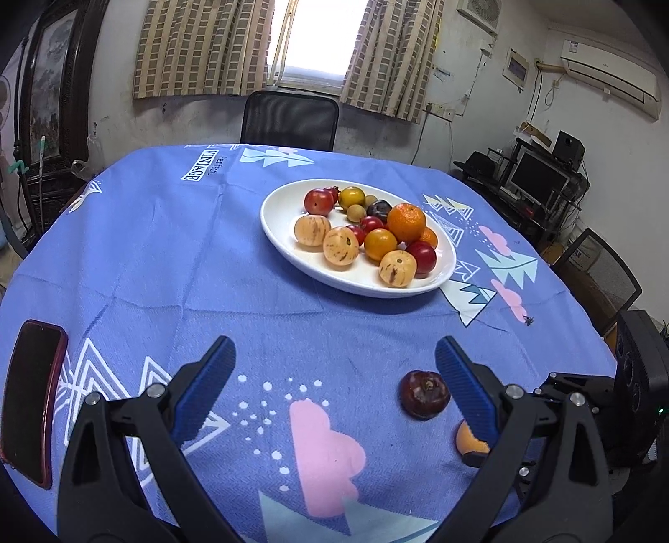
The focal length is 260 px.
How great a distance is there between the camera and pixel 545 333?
10.72 inches

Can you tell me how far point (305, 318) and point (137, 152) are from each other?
593 mm

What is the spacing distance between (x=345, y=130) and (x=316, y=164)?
3.115ft

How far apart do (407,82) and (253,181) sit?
1117 mm

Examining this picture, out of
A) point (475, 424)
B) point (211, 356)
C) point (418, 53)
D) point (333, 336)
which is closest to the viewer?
point (475, 424)

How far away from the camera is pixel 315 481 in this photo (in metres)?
0.12

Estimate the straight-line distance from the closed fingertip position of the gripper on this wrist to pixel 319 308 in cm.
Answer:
10.7

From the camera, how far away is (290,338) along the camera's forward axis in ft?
0.68

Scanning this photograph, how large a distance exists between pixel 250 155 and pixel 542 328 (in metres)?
0.64

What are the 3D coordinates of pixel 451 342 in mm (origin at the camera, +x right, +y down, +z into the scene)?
(50, 33, 99)

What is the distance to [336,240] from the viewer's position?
0.26 m

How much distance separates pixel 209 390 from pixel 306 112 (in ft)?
3.87

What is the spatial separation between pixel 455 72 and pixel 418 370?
1723mm

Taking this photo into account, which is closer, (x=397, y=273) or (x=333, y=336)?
(x=333, y=336)

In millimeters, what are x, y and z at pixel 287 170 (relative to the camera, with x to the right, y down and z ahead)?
(-93, -187, 479)

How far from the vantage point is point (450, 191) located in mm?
588

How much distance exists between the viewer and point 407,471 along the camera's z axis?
0.13m

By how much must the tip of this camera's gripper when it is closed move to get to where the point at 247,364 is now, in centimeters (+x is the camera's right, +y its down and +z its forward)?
(-6.7, 4.2, 4.9)

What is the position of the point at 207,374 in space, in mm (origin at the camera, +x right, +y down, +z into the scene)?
(-47, 40, 80)

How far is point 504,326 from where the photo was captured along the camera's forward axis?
26.7 cm

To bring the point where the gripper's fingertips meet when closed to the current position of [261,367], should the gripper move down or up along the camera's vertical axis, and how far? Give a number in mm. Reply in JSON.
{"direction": "down", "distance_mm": 44}

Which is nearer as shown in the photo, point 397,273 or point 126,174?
point 397,273

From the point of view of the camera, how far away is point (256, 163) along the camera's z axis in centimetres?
48.1

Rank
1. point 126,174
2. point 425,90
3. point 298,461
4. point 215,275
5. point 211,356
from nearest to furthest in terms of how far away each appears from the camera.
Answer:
point 211,356
point 298,461
point 215,275
point 126,174
point 425,90

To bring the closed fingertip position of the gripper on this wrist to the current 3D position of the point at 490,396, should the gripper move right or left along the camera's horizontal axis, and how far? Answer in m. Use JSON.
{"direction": "right", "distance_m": 0.051}

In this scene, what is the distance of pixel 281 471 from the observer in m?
0.12

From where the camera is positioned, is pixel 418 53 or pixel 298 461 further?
pixel 418 53
